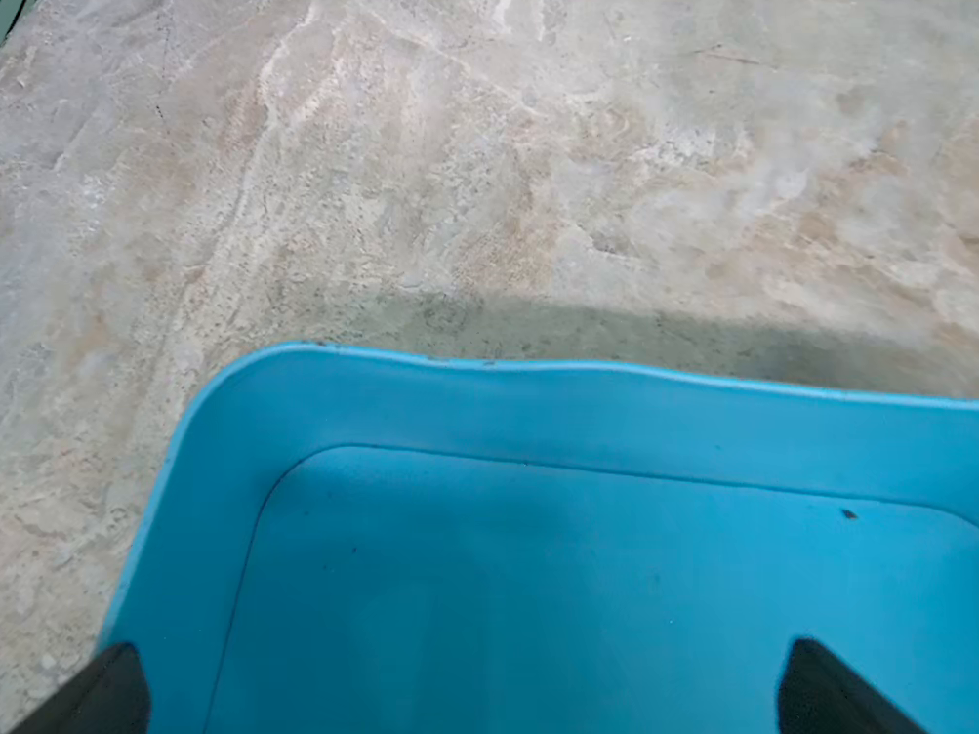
Hey, is the blue tray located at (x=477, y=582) within 2cm of your fingertips right now?
Answer:
nope
